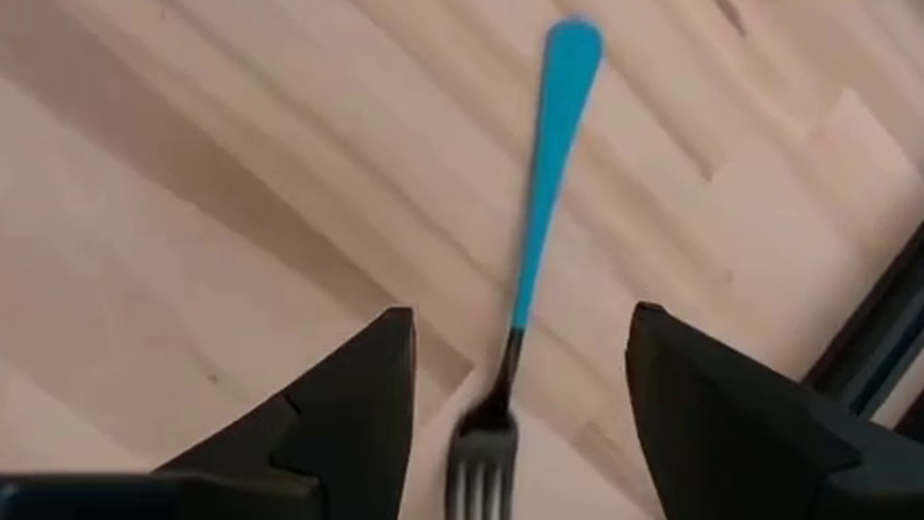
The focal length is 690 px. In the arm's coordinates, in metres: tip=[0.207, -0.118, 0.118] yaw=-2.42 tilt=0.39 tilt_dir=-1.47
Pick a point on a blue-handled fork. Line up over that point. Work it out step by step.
Blue-handled fork: pixel (537, 228)
Spot straight below the gripper: (408, 251)
Error right in the image ≈ 0.048 m
Error up in the image ≈ 0.007 m
Image right, in the arm's axes = (cos(yaw), sin(yaw)) = (cos(-2.42), sin(-2.42)) = (-0.751, -0.661)
Image up, in the arm's axes = (-sin(yaw), cos(yaw)) = (0.661, -0.751)
Move = error right × image right + error up × image up = 0.048 × (-0.751, -0.661) + 0.007 × (0.661, -0.751) = (-0.031, -0.037) m
Goal = tip + move = (0.207, -0.118) + (-0.031, -0.037) = (0.176, -0.155) m
Distance to move = √((-0.031)² + (-0.037)²) = 0.048 m
Lined up already (within 0.02 m)? 0.048 ≥ 0.02, so no
